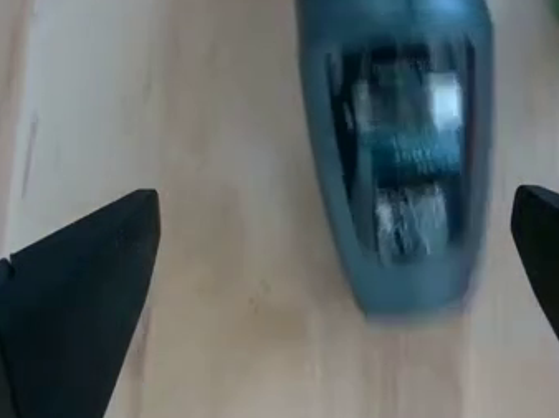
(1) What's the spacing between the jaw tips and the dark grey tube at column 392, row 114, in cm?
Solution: The fingertips are 2.5 cm from the dark grey tube at column 392, row 114.
